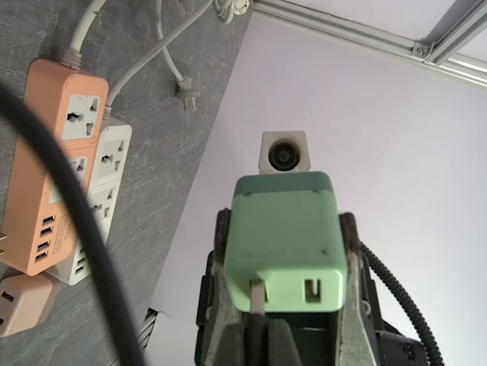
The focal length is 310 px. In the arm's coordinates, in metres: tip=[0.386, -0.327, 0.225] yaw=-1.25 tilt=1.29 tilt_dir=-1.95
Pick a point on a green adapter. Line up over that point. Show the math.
Green adapter: pixel (285, 245)
Going straight down, the gripper lands: left of the image
Error right in the image ≈ 0.026 m
Error up in the image ≈ 0.015 m
Image right, in the arm's axes = (cos(yaw), sin(yaw)) = (cos(-1.25), sin(-1.25)) = (0.315, -0.949)
Image up, in the arm's axes = (-sin(yaw), cos(yaw)) = (0.949, 0.315)
Move = error right · image right + error up · image up = 0.026 · (0.315, -0.949) + 0.015 · (0.949, 0.315) = (0.022, -0.020) m
New position = tip + move = (0.386, -0.327) + (0.022, -0.020) = (0.408, -0.347) m
Distance to move = √(0.022² + (-0.020)²) = 0.030 m
Lined up already (within 0.02 m)? 0.030 ≥ 0.02, so no
